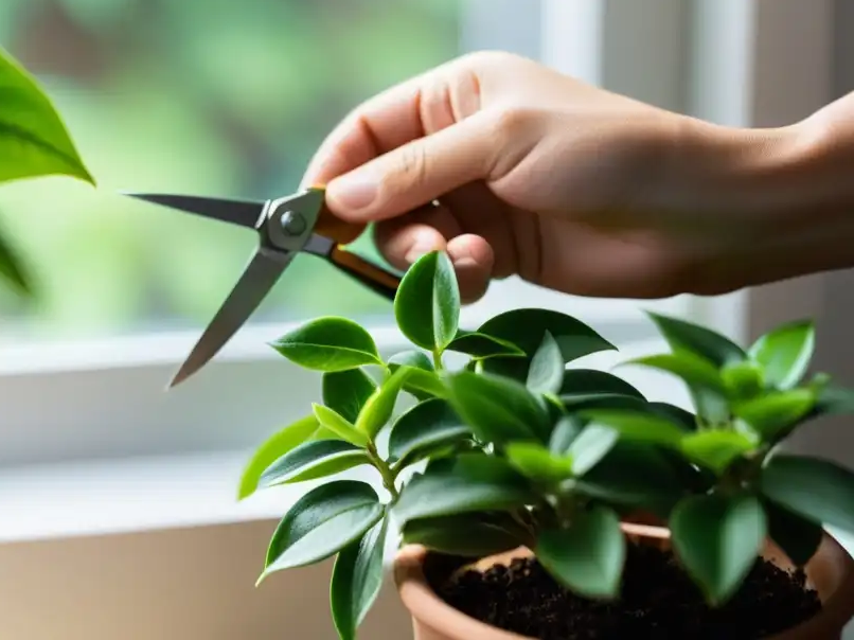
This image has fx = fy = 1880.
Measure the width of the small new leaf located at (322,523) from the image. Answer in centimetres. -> 2 centimeters
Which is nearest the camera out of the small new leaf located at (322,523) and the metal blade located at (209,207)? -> The small new leaf
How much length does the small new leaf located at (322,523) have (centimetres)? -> 5 centimeters
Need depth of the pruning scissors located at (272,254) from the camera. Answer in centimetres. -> 74 centimeters
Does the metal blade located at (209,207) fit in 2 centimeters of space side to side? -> Yes
